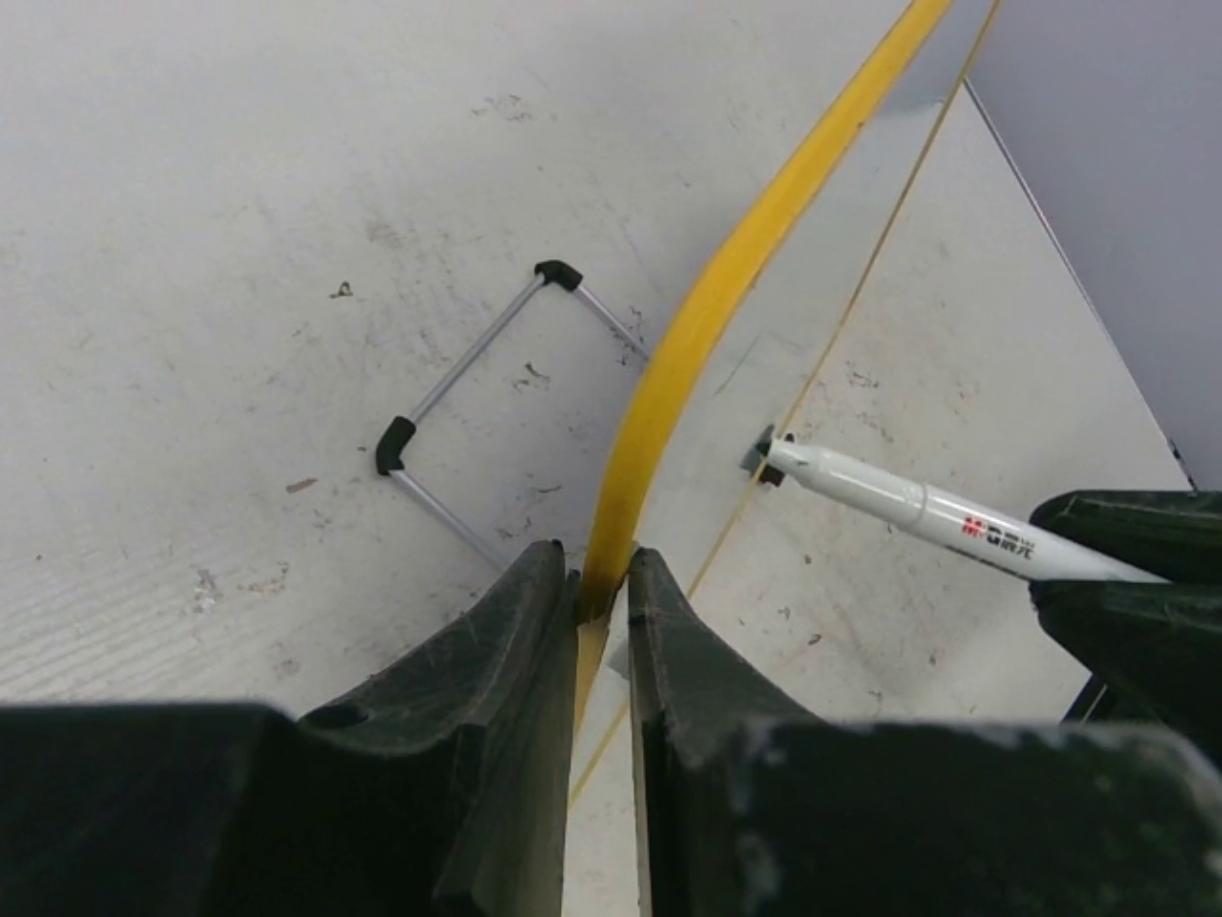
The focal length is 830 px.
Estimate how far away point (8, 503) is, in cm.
27.7
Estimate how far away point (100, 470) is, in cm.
29.5
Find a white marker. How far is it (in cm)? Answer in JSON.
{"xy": [925, 511], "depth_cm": 14.5}
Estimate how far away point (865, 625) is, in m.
0.476
